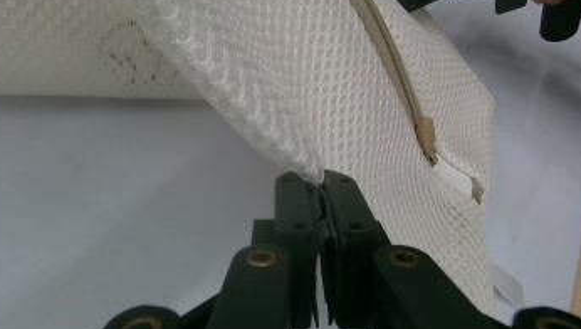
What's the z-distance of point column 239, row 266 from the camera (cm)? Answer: 6.8 cm
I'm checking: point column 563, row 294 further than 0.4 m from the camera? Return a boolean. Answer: False
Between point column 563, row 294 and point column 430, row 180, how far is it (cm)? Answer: 9.5 cm
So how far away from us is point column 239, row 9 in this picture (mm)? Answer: 103 mm
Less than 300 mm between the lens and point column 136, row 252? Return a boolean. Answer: True
